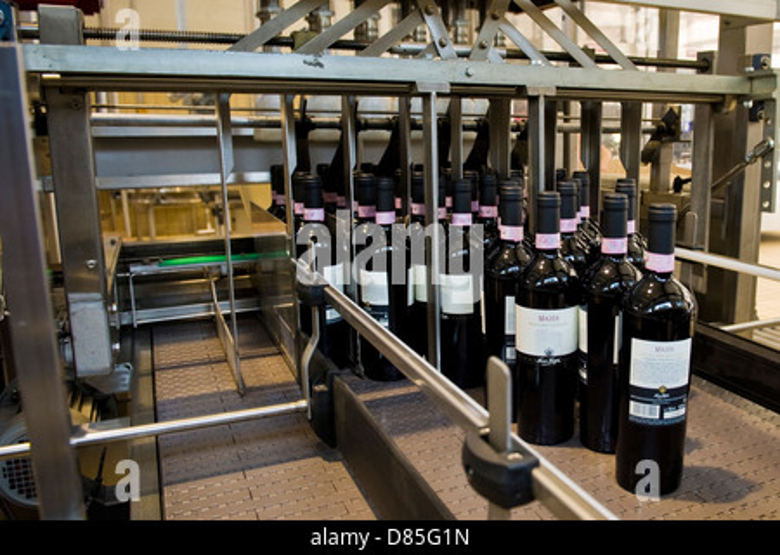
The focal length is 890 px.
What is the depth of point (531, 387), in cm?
105.8
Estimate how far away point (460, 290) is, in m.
1.231
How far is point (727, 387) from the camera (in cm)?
126.8
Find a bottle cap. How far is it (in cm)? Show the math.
Location: (663, 229)
Edge pixels: (661, 254), (663, 205)
Size in pixels = √((663 - 661)² + (254 - 205)²) = 49 px
True size ≈ 5.1 cm
Depth = focal length · true size / size in pixels = 890 · 5.1 / 49 = 92.6 cm
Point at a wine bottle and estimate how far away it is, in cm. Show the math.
Location: (654, 368)
Edge pixels: (650, 489), (664, 205)
Size in pixels = √((664 - 650)² + (489 - 205)²) = 284 px
True size ≈ 30.2 cm
Depth = focal length · true size / size in pixels = 890 · 30.2 / 284 = 94.6 cm
